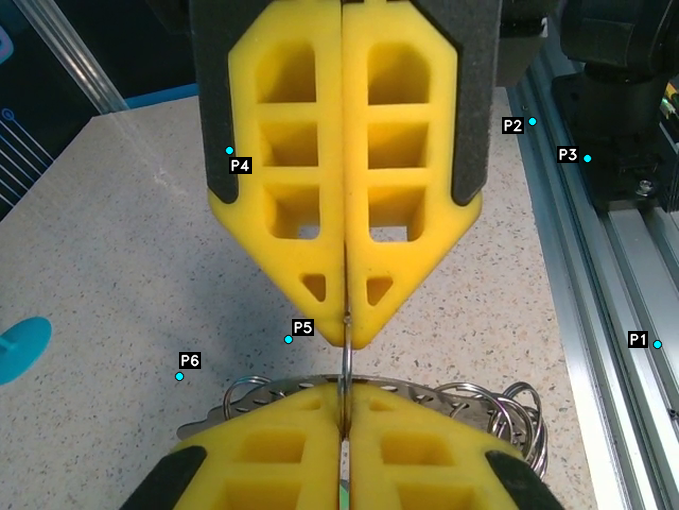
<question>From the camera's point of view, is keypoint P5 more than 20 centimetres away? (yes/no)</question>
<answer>yes</answer>
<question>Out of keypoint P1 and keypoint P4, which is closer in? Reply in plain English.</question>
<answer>Of the two, keypoint P1 and keypoint P4, the one nearest the camera is keypoint P4.</answer>
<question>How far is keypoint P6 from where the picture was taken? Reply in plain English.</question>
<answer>The depth of keypoint P6 is 34 centimetres.</answer>
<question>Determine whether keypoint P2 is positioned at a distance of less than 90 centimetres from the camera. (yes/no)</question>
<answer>yes</answer>
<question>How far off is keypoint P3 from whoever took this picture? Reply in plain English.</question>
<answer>Seen from the camera, keypoint P3 lies at a depth of 36 centimetres.</answer>
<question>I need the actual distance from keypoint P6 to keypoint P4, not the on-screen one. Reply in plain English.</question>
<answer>Measured point to point, keypoint P6 and keypoint P4 are 31 centimetres apart.</answer>
